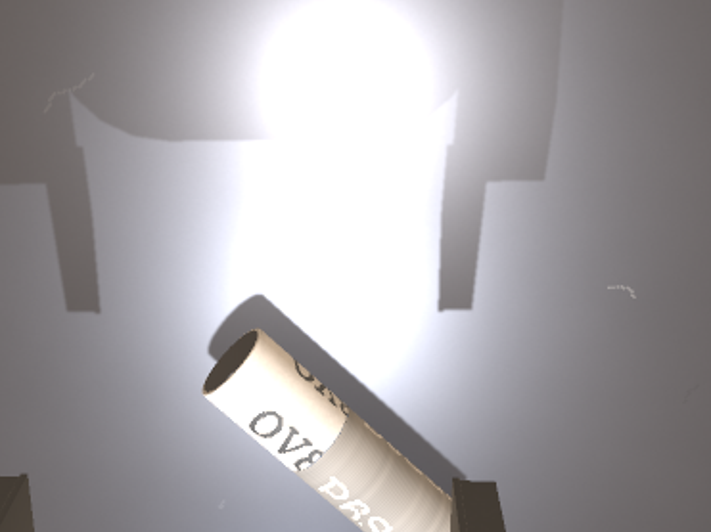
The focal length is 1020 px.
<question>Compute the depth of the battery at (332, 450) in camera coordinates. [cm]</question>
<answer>22 cm.</answer>
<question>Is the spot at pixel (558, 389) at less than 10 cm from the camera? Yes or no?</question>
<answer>no</answer>
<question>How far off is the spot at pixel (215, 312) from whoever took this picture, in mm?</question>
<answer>Depth: 225 mm.</answer>
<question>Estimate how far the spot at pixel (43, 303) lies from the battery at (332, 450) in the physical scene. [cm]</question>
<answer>roughly 7 cm</answer>
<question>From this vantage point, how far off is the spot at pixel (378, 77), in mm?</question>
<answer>205 mm from the camera.</answer>
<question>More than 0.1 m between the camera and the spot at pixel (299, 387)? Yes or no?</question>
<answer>yes</answer>
